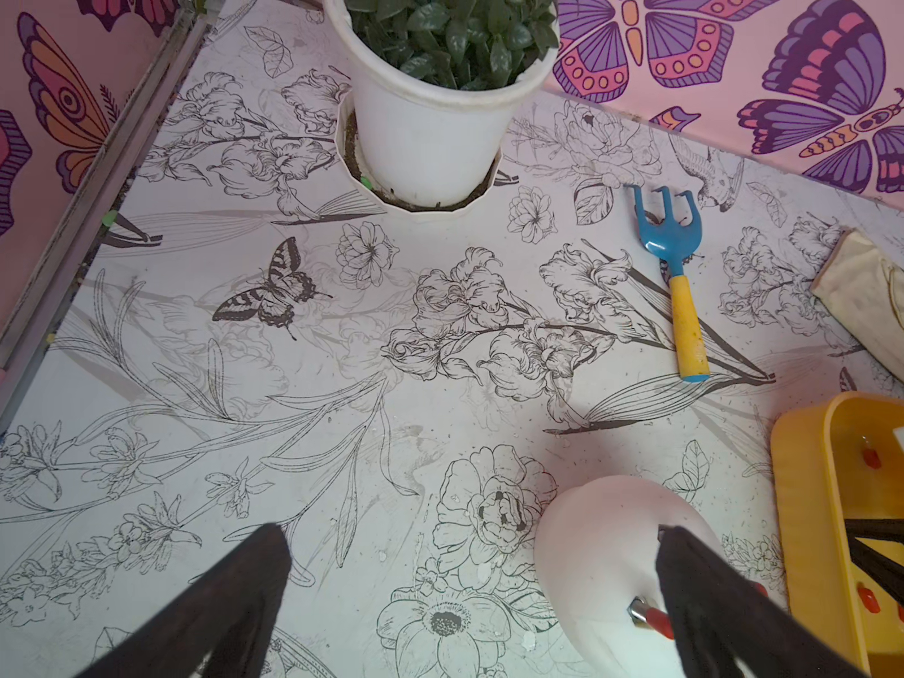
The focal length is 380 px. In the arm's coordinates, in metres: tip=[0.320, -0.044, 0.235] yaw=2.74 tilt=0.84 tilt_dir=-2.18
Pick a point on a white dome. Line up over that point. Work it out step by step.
White dome: at (597, 540)
Where the gripper would land: (413, 501)
Error right in the image: about 0.106 m
Error up in the image: about -0.018 m
Image right, in the arm's axes = (cos(yaw), sin(yaw)) = (cos(2.74), sin(2.74)) = (-0.920, 0.391)
Image up, in the arm's axes = (-sin(yaw), cos(yaw)) = (-0.391, -0.920)
Move = error right * image right + error up * image up = 0.106 * (-0.920, 0.391) + (-0.018) * (-0.391, -0.920) = (-0.090, 0.058) m
New position = tip + move = (0.320, -0.044) + (-0.090, 0.058) = (0.230, 0.014) m
Length of the move = sqrt((-0.090)^2 + 0.058^2) = 0.107 m
Lined up to begin with (within 0.02 m)? 0.107 >= 0.02, so no
